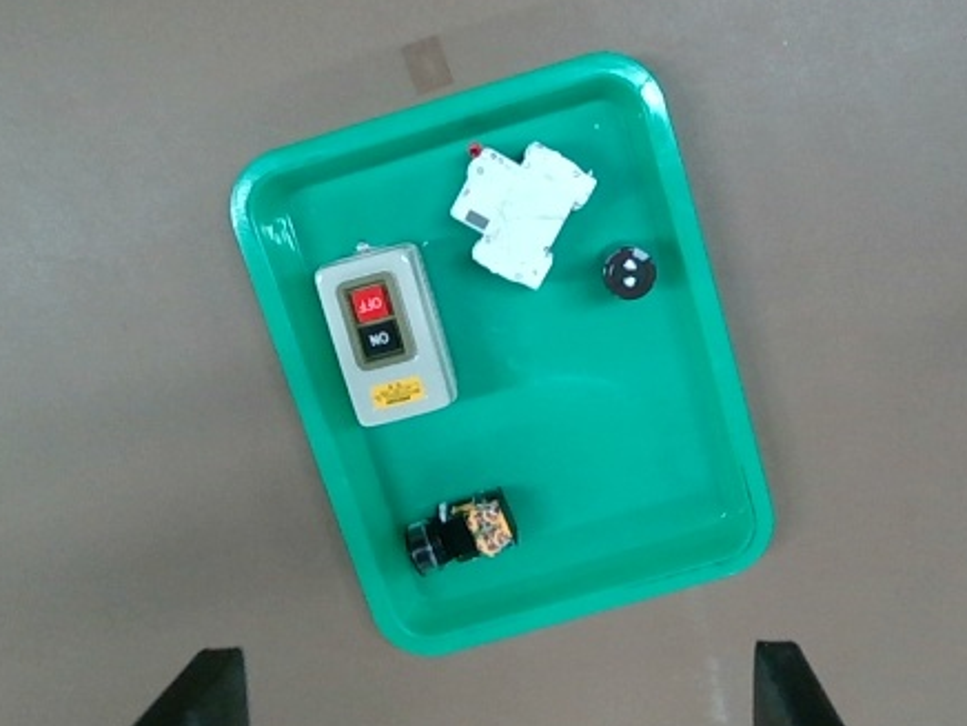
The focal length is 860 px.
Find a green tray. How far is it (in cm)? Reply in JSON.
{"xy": [599, 405], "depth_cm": 55.1}
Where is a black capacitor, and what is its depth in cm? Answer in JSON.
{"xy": [628, 271], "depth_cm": 48.7}
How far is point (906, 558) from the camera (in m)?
0.574
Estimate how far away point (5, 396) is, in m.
0.548
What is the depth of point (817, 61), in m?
0.516
